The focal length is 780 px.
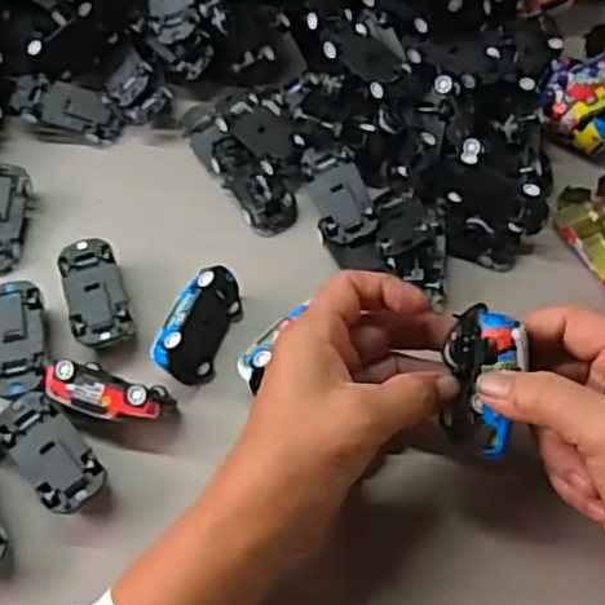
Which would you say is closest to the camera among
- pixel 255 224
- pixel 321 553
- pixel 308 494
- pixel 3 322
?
pixel 308 494

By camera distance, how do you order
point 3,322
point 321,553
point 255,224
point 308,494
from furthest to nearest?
point 255,224, point 3,322, point 321,553, point 308,494

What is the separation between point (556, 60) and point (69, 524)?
37.4 centimetres

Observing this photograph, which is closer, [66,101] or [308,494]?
[308,494]

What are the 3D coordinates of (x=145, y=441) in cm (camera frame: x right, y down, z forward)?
(-7.7, 6.8, 38.3)

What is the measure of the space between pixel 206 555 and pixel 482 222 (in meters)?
0.233

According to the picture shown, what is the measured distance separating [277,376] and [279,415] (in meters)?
0.020

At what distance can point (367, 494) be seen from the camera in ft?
1.201

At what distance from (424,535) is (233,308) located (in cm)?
15.2

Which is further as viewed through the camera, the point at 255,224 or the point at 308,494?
the point at 255,224

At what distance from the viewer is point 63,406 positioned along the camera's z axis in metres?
0.373

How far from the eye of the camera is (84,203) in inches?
17.89

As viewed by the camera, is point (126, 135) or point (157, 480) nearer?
point (157, 480)

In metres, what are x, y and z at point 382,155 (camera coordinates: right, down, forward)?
(0.046, -0.084, 0.446)

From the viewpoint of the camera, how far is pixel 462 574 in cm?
34.9

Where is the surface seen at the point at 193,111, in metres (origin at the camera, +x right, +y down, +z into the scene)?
(-0.066, -0.115, 0.475)

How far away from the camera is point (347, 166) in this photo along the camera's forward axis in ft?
1.418

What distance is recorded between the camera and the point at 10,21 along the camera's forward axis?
485 millimetres

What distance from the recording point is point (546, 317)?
1.088 ft

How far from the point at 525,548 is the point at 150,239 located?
254 mm

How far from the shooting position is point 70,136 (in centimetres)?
47.8

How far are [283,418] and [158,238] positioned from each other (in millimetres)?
169

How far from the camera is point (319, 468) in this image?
300mm
